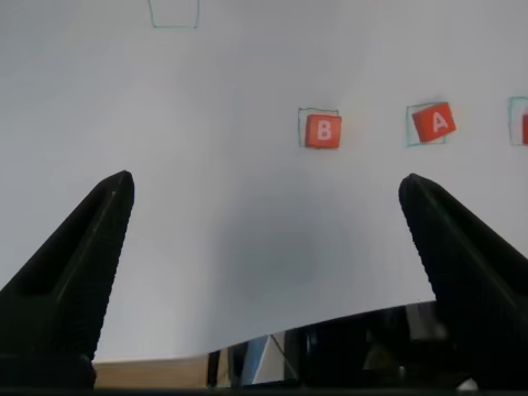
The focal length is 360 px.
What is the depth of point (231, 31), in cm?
32.9
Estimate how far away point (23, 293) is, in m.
0.075
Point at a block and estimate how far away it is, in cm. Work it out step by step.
Position in the image: (435, 124)
Edges: (416, 128), (451, 116)
Apparent size = sqrt((451 - 416)^2 + (128 - 116)^2) = 37 px
Real size ≈ 3.4 cm
Depth = focal length * real size / apparent size = 360 * 3.4 / 37 = 33.1 cm
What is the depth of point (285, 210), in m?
0.352
